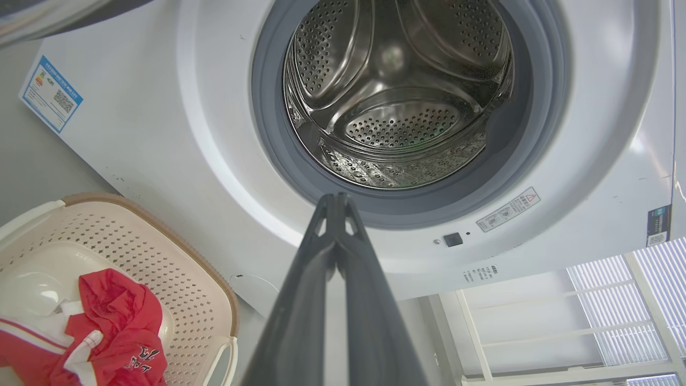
the surface at <80, 160> distance from viewpoint:
16.9 inches
camera depth of the surface at <320, 32>:
23.3 inches
Distance (the surface at <611, 41>, the clothes at <115, 322>):
24.9 inches
the clothes at <115, 322> camera range:
13.3 inches
camera distance difference the surface at <560, 331> vs the surface at <621, 163>:
54.2 inches
nearest pick (the surface at <613, 208>, the surface at <225, 321>):
The surface at <613, 208>
